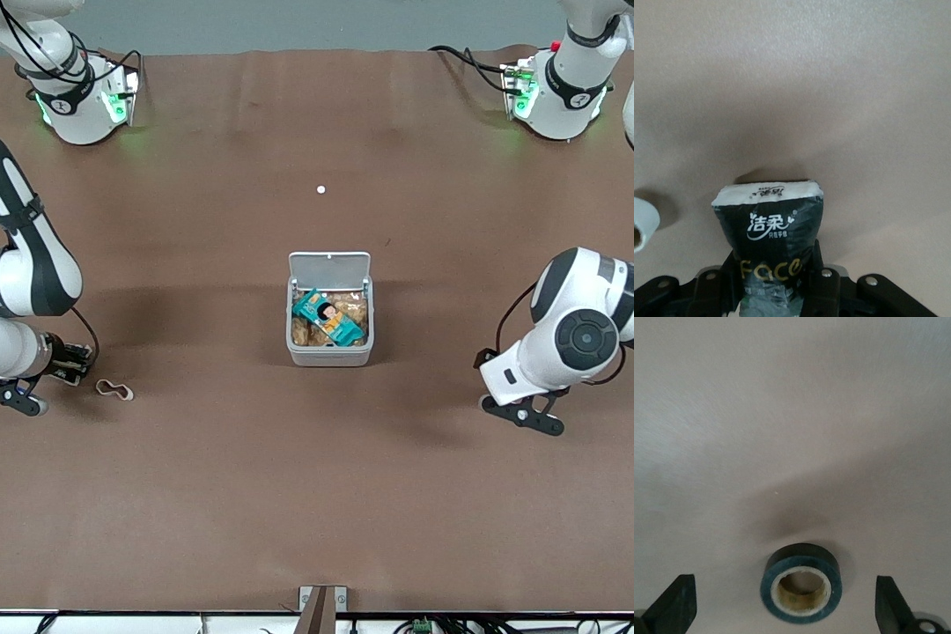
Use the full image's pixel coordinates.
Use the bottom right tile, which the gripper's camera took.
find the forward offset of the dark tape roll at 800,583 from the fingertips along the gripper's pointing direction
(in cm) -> Still 4.9 cm.
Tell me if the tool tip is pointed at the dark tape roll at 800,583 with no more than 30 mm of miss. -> yes
